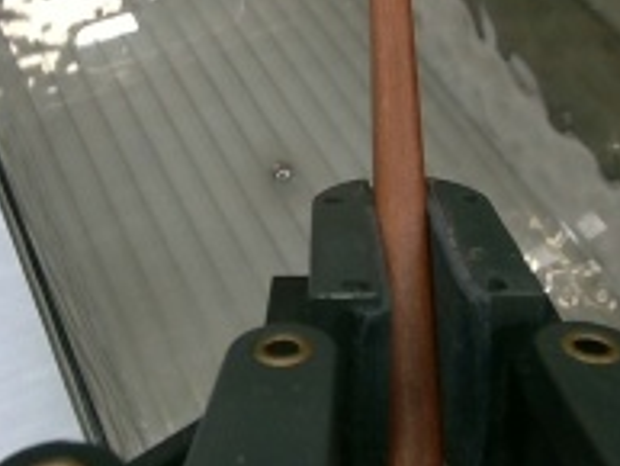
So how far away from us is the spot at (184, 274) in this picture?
0.221 m.

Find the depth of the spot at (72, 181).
0.236 m.

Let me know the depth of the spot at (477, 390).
0.077 m.

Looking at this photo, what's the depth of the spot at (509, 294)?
0.075 m.

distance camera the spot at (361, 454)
0.080 m.

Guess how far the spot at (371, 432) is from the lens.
0.080 m.

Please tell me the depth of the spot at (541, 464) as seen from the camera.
0.070 m.

